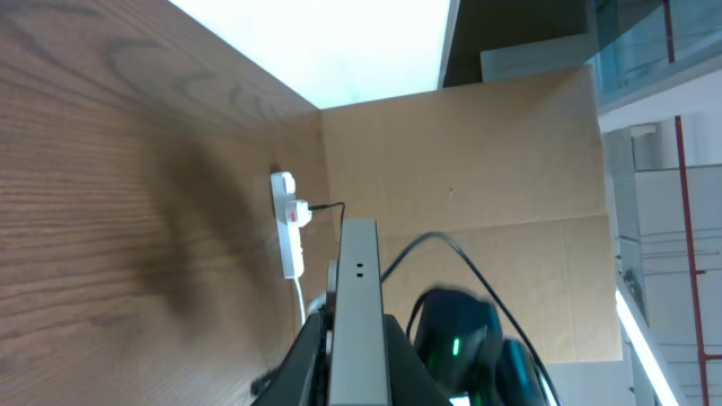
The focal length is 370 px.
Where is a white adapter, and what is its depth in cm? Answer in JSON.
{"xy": [291, 209], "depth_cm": 69.0}
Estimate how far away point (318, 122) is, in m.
1.09
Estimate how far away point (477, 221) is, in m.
1.05
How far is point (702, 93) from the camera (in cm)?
185.7
